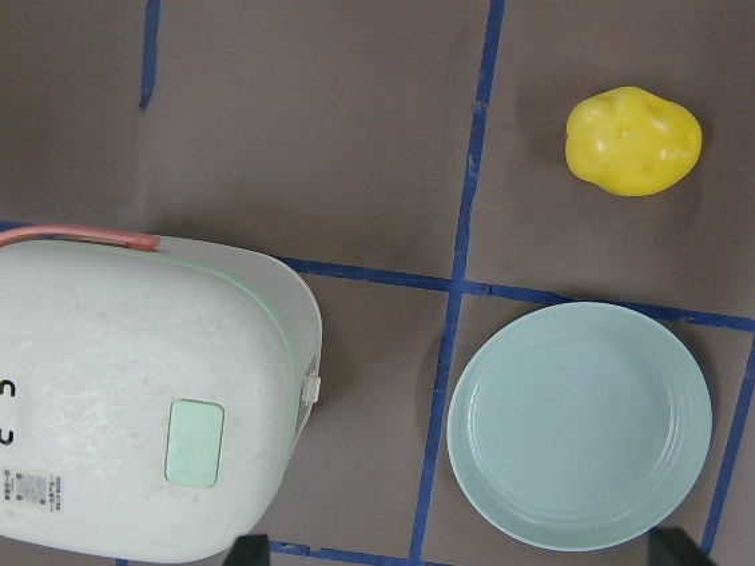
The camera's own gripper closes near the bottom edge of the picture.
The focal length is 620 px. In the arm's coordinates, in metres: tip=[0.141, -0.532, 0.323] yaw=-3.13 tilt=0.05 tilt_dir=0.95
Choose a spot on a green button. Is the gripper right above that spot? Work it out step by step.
Green button: at (194, 421)
Spot straight below the gripper: (438, 338)
Offset right in the picture ≈ -0.124 m
Offset up in the picture ≈ -0.011 m
Picture right, in the arm's axes = (cos(yaw), sin(yaw)) = (cos(-3.13), sin(-3.13)) = (-1.000, -0.012)
Picture up, in the arm's axes = (-sin(yaw), cos(yaw)) = (0.012, -1.000)
Move = offset right × picture right + offset up × picture up = -0.124 × (-1.000, -0.012) + (-0.011) × (0.012, -1.000) = (0.124, 0.012) m
Target = tip + move = (0.141, -0.532) + (0.124, 0.012) = (0.265, -0.520) m
Distance to move = √(0.124² + 0.012²) = 0.125 m
Lined up (within 0.02 m)? 0.125 ≥ 0.02, so no
